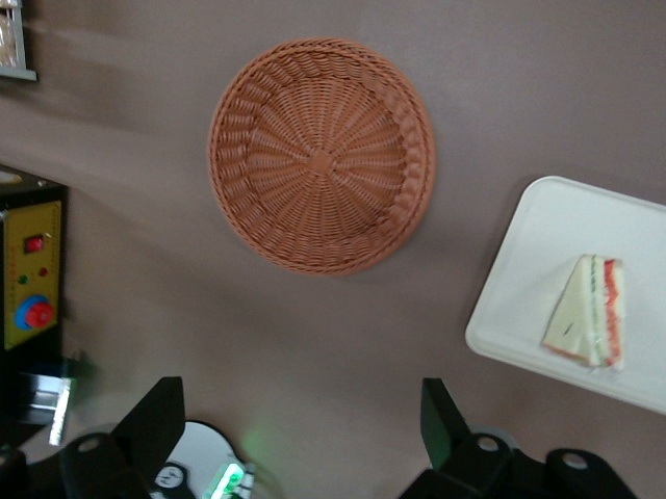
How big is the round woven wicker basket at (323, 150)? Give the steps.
Actual size ≈ 28.7 cm
Opposite edges: (322, 38), (322, 273)
Apparent size = 273 − 38 = 235 px
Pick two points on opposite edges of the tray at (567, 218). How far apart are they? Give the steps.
Actual size ≈ 27.1 cm
Opposite edges: (562, 381), (622, 195)
Apparent size = √((622 − 562)² + (381 − 195)²) = 195 px
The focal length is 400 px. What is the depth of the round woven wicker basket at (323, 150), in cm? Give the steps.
Distance = focal length × actual size / apparent size = 400 × 28.7 / 235 = 48.9 cm
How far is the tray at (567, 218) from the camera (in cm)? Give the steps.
Distance = focal length × actual size / apparent size = 400 × 27.1 / 195 = 55.6 cm
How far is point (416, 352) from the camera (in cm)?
61.5
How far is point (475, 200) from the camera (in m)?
0.535
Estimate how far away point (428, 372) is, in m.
0.621
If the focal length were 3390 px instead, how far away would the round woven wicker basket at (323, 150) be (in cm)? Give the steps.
Distance = focal length × actual size / apparent size = 3390 × 28.7 / 235 = 414.0 cm
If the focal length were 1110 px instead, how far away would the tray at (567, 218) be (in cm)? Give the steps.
Distance = focal length × actual size / apparent size = 1110 × 27.1 / 195 = 154.3 cm
